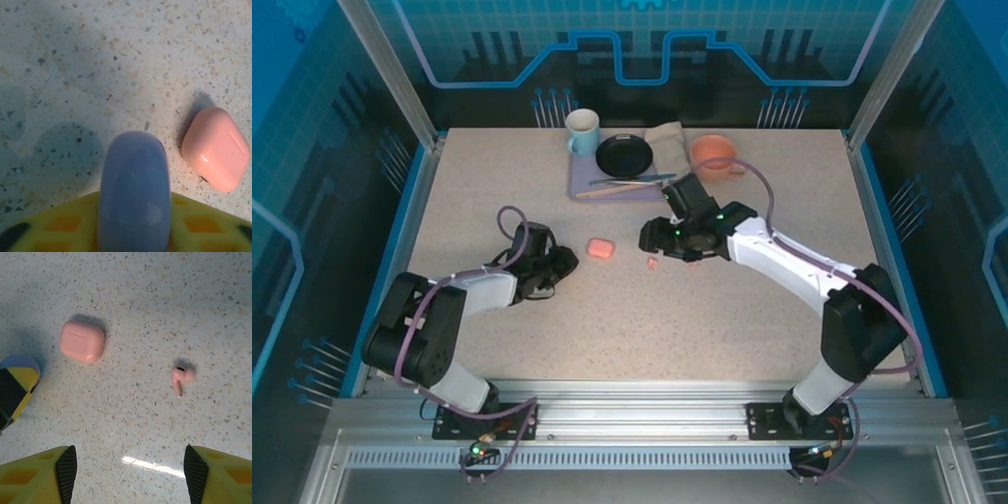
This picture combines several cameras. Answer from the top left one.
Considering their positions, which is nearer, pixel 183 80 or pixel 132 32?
pixel 132 32

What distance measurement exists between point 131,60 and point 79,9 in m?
0.035

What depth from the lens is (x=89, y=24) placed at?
99mm

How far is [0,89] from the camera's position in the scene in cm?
8.1

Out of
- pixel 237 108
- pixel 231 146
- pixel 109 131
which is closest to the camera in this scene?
pixel 109 131

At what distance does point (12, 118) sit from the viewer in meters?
0.083

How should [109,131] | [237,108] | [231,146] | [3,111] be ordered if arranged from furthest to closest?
[237,108] > [231,146] > [109,131] > [3,111]

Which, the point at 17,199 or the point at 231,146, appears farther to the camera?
the point at 231,146

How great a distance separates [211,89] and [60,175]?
121 mm

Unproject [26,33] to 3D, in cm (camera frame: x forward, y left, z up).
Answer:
(8.4, 4.0, 3.8)

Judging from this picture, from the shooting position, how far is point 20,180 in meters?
0.086

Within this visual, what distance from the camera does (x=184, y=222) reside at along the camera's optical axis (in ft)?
0.203

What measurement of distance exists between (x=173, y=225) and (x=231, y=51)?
15.5 centimetres

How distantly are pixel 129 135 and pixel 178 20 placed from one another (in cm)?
10.0

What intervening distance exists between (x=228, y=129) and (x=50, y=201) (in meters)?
0.111

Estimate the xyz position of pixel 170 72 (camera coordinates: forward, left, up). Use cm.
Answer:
(12.9, -2.8, 3.4)

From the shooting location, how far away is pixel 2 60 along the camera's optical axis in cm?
8.0

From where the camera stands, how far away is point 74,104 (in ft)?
0.318

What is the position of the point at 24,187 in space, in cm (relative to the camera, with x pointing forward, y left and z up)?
(8.7, 4.2, -2.6)

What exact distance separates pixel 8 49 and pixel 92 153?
0.057 m

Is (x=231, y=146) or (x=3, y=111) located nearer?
(x=3, y=111)

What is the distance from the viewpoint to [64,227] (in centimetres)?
6.7

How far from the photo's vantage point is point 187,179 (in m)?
0.143
